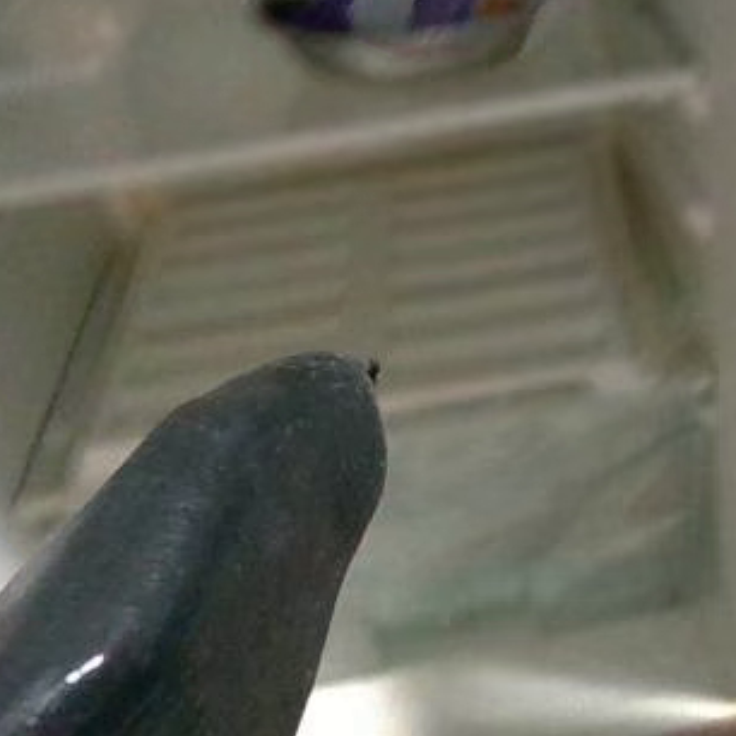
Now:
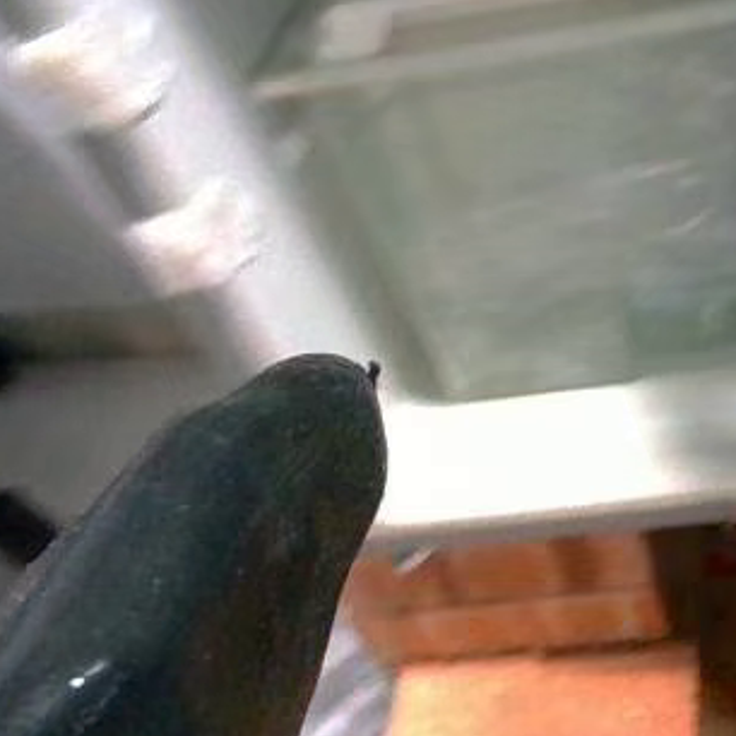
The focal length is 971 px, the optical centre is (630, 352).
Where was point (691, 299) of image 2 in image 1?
[426, 609]
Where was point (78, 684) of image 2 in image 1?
on the gripper
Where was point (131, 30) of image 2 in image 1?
out of view
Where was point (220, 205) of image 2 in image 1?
out of view
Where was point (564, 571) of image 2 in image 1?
out of view
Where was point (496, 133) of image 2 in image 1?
hidden
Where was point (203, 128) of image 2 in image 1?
out of view
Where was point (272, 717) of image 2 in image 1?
on the gripper
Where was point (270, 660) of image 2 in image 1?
on the gripper
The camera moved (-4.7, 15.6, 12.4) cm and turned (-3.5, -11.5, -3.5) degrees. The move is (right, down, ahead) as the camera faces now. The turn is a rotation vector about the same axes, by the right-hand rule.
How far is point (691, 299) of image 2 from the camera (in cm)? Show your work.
Match in image 1: (426, 609)
Lens distortion: small
With the camera's turn undone = (426, 609) rotated by (3.5, 11.5, 3.5) degrees = (612, 535)
Shift in y = 535 − 299 = 236 px
Pixels from centre = 535 − 352 = 183 px
Depth = (focal length × move down − pixels from centre × move ahead) ÷ shift = (971 × 15.6 − 183 × 12.4) ÷ 236 = (15147.6 − 2269.2) ÷ 236 = 12878.4 ÷ 236 = 54.6 cm
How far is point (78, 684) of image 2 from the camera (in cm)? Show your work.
Match in image 1: it moves with the camera, so can't triangulate
Estimated depth ≈ 5.5 cm
